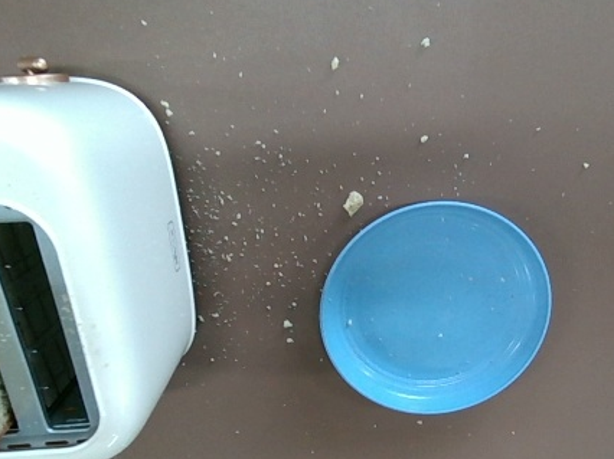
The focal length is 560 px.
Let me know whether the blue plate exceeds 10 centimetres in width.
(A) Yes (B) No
A
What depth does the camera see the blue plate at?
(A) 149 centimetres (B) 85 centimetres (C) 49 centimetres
C
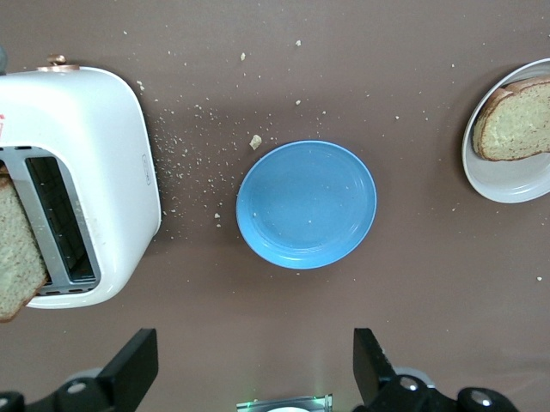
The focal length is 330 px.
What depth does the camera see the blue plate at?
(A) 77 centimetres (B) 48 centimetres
B
